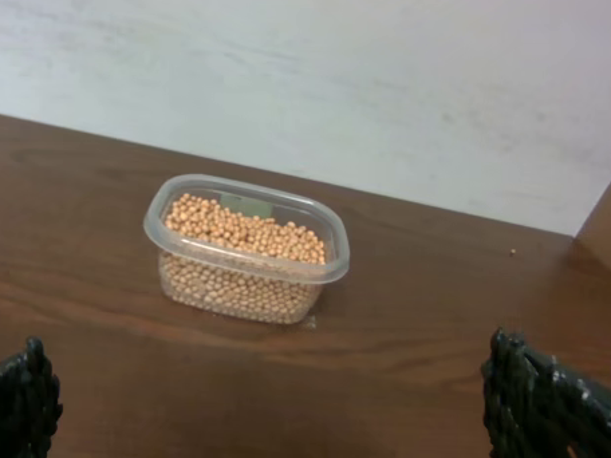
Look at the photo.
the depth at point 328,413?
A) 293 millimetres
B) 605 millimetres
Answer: A
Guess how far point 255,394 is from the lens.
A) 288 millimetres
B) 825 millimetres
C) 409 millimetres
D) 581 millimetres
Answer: A
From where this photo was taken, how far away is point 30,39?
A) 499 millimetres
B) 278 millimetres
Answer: A
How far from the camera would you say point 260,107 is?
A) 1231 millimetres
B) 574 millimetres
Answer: B
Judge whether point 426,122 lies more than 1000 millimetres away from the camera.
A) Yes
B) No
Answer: B
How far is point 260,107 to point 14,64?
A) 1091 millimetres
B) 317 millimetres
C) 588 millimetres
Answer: B
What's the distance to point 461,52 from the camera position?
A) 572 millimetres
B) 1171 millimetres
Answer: A
